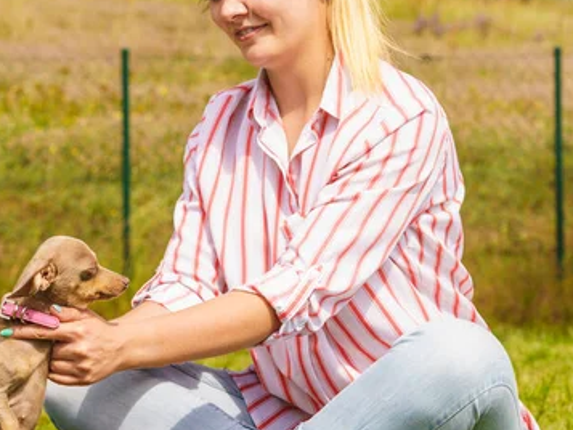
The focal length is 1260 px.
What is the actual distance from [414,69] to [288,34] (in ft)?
32.4

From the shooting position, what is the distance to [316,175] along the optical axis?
318 centimetres

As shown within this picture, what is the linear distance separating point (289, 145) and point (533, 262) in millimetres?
5744

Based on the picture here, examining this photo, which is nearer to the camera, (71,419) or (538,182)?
(71,419)

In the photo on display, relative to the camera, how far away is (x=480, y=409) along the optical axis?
9.75 feet

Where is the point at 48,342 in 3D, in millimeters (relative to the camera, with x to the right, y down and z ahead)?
(-539, 289, 2822)

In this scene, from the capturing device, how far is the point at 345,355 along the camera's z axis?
3.19 m

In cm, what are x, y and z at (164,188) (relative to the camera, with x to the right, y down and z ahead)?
(-93, -20, 956)

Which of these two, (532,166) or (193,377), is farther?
(532,166)

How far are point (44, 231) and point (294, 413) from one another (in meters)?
5.93

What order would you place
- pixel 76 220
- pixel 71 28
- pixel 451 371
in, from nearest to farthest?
pixel 451 371
pixel 76 220
pixel 71 28

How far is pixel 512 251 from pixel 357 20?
630 centimetres

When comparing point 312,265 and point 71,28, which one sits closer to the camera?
point 312,265

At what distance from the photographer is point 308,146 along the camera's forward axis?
3215 millimetres

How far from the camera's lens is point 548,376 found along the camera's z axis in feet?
19.2

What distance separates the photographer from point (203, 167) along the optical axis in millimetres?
3423

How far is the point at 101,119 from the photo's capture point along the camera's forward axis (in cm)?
1129

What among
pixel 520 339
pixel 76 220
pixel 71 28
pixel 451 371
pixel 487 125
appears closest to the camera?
pixel 451 371

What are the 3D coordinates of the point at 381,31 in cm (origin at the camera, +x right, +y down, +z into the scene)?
(25, -48, 334)

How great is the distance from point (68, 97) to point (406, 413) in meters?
9.95

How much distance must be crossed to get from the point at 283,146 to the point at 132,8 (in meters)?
18.6

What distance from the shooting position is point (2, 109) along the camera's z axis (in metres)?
11.5

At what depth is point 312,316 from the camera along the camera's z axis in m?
2.97
